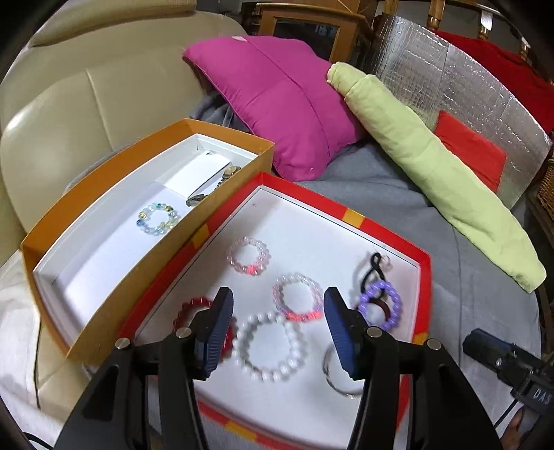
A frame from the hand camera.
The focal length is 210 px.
* **the point at x=363, y=255/the point at x=215, y=160 closer to camera:** the point at x=363, y=255
* **straight-line distance the point at x=266, y=190 to the point at x=334, y=119:** 214 mm
* **Distance (the point at x=254, y=135, the point at x=215, y=160):** 78 mm
* **the point at x=334, y=119 observed depth:** 355 mm
* **the point at x=266, y=190 camera distance:** 296 mm
